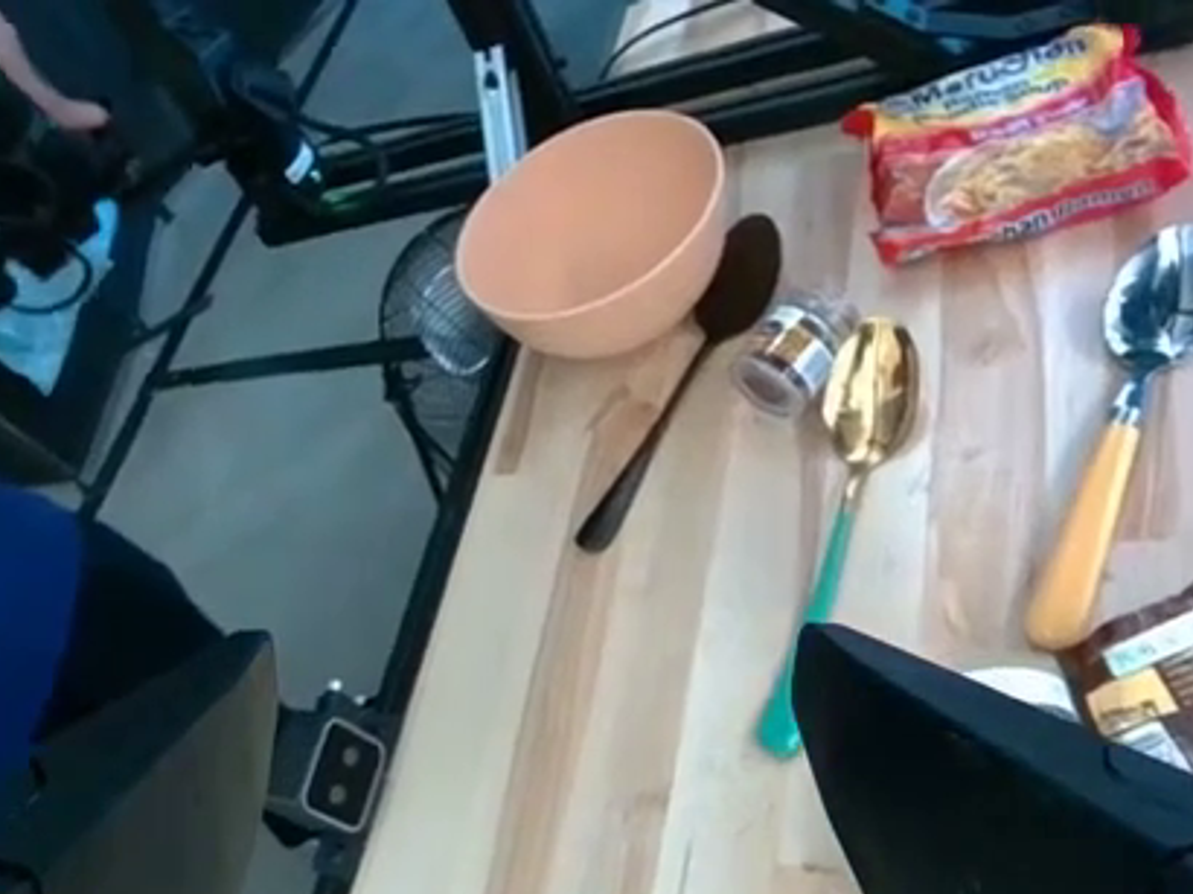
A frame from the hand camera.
- How far is it from the black spoon near 740,292 over to the handle near 1063,601? Answer in a sentence.
- They're about 22.6 centimetres apart.
- Quick check: width of the spice jar? Answer in a sentence.
- It measures about 4.1 centimetres.
- How distant is the spice jar near 792,345 from the brown food packet near 1191,688? Answer in a sentence.
- They're about 20.5 centimetres apart.
- Seen from the camera, which is farther off, the spice jar or the brown food packet? Answer in a sentence.
- It's the spice jar.
- Depth to the handle near 1063,601, please. Answer in a sentence.
- The camera is 34.8 centimetres from the handle near 1063,601.
